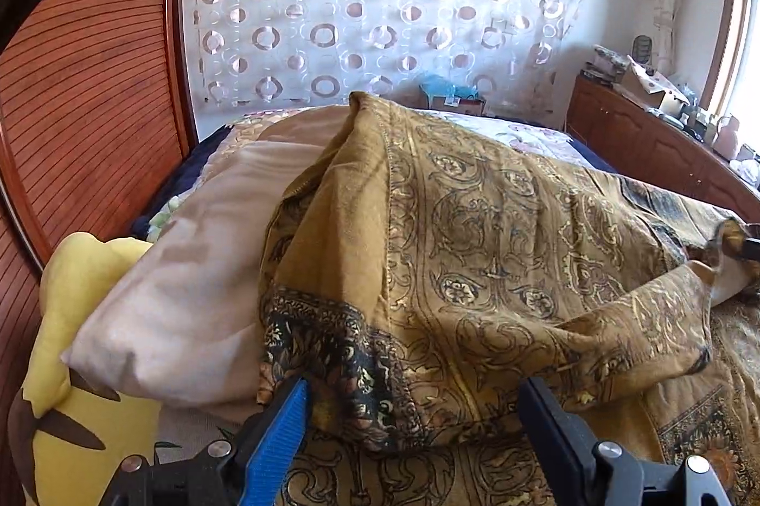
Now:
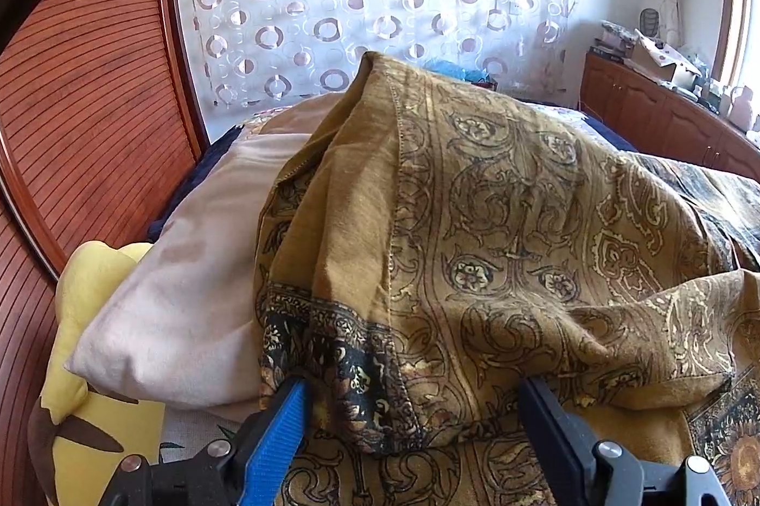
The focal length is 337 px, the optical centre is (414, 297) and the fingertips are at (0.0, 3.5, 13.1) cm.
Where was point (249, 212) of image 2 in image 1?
[253, 219]
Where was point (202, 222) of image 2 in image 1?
[204, 225]
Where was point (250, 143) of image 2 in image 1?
[251, 149]
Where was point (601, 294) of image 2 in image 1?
[577, 310]
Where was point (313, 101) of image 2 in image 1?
[312, 113]
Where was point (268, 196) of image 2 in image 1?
[274, 210]
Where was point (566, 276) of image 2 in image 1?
[544, 293]
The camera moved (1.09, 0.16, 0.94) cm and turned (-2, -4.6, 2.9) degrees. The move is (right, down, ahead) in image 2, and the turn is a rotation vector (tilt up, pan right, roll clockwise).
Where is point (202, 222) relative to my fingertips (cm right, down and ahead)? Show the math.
In image 1: (204, 225)
Lens distortion: too large to triangulate
Depth ≈ 13.9 cm
Right of the camera ≈ -10.5 cm
Down from the camera ≈ -3.7 cm
From the fingertips = (right, down, depth) − fingertips = (-10.5, -3.7, 13.9) − (0.0, 3.5, 13.1) = (-10.5, -7.2, 0.8) cm
Is that point where the fingertips would close? no
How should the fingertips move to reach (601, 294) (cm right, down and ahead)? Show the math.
In image 1: (577, 310)
Lens distortion: too large to triangulate
Depth ≈ 13.9 cm
Right of the camera ≈ 8.7 cm
Down from the camera ≈ -0.2 cm
From the fingertips = (right, down, depth) − fingertips = (8.7, -0.2, 13.9) − (0.0, 3.5, 13.1) = (8.7, -3.7, 0.8) cm
Is that point where the fingertips would close? no
